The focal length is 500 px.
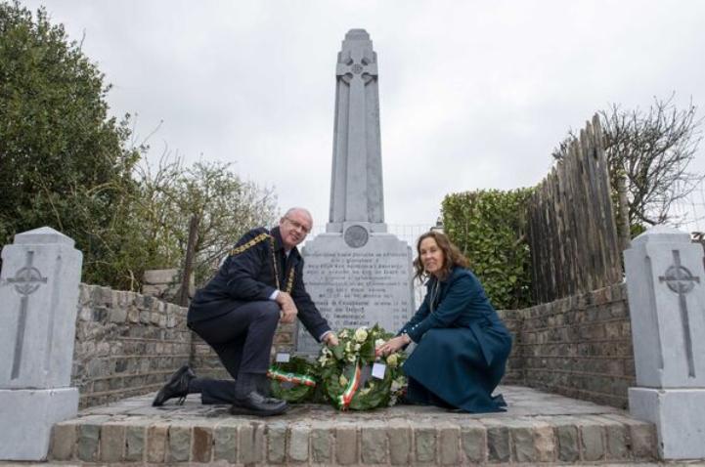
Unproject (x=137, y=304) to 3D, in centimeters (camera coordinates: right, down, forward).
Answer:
(-206, 68, 482)

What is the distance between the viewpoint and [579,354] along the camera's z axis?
462 centimetres

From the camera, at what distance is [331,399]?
360 cm

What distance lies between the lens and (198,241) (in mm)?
12766

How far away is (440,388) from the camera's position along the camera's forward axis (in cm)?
354

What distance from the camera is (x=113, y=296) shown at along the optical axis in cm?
437

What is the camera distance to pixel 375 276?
5535 millimetres

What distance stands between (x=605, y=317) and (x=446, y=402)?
1570 mm

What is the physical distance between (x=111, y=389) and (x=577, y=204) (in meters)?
5.02

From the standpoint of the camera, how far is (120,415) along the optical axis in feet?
10.9

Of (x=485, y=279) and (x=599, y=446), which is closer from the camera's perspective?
(x=599, y=446)

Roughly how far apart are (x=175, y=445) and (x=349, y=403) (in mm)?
1209

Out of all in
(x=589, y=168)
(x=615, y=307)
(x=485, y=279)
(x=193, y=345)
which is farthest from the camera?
(x=485, y=279)

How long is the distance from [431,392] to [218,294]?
172 cm

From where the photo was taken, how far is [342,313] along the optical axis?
5383 mm

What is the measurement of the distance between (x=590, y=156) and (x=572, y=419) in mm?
3060

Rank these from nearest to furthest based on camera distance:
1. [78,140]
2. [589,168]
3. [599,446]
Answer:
[599,446] < [589,168] < [78,140]

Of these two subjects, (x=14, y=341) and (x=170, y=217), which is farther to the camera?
(x=170, y=217)

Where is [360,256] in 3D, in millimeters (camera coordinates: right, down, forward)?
(87, 257, 5609)

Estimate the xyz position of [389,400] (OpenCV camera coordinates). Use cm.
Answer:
(28, 126, 379)

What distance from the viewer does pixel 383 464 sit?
9.13 feet

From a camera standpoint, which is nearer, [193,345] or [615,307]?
[615,307]

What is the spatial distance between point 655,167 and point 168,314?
45.5ft
